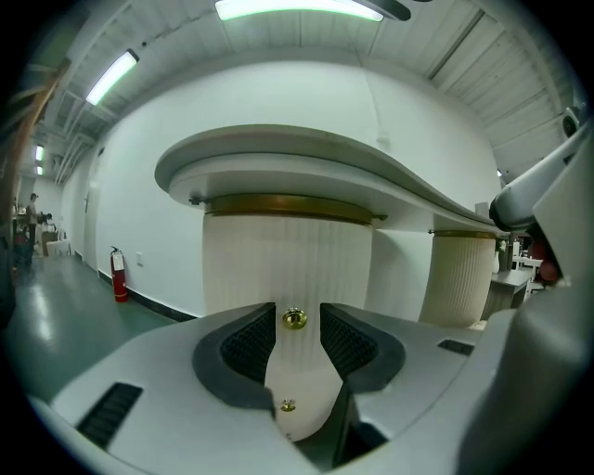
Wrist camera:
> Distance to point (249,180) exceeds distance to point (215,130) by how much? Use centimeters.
Depth-wise, point (249,180) exceeds point (215,130) by 4 centimetres.
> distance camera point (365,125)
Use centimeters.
The photo places point (365,125) at a depth of 71 centimetres.
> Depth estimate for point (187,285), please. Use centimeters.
Point (187,285) is at a depth of 72 centimetres.
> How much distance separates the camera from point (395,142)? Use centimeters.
The distance between the camera and point (395,142) comes out to 71 centimetres.
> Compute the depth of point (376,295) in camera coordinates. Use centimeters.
The range from the camera to point (376,295) is 69 centimetres.
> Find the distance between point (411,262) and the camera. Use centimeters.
From the lens, point (411,262) is about 68 centimetres away.
